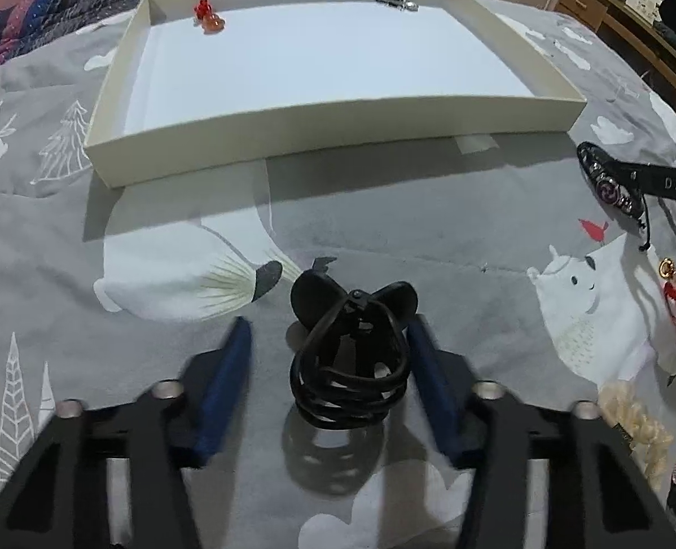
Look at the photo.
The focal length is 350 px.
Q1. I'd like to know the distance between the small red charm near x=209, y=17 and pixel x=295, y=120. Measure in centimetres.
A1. Around 19.9 centimetres.

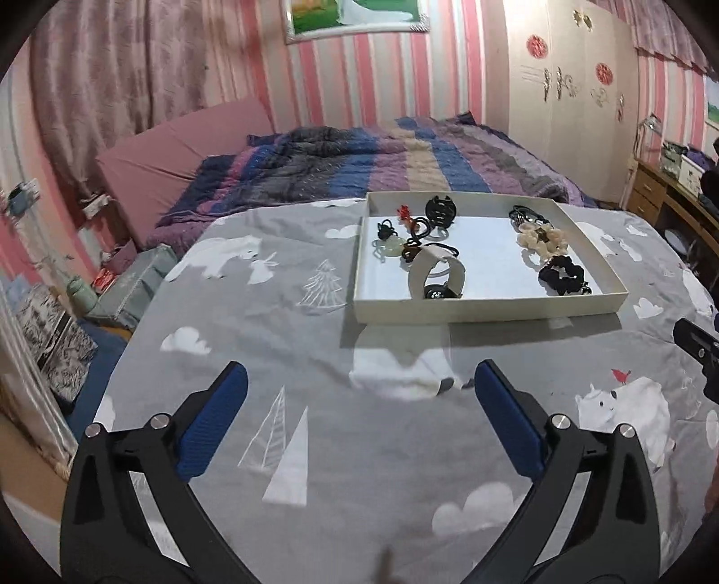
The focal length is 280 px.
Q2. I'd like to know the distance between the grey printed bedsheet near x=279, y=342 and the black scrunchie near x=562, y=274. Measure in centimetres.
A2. Around 36.8 centimetres.

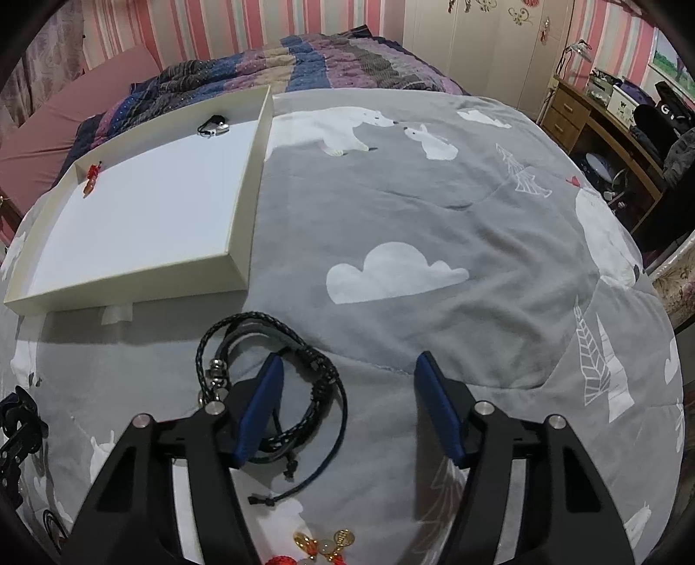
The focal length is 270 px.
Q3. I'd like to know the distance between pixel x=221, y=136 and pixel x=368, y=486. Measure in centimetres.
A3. Around 31.7 centimetres.

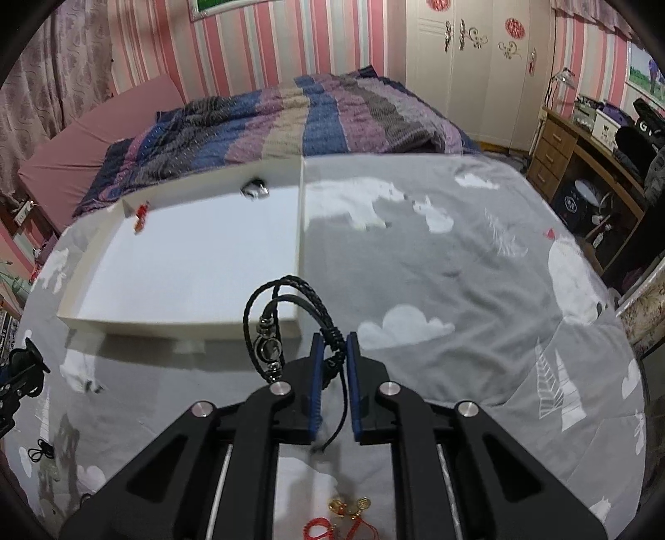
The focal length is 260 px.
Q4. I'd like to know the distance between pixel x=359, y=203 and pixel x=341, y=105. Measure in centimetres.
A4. Around 122.1 centimetres.

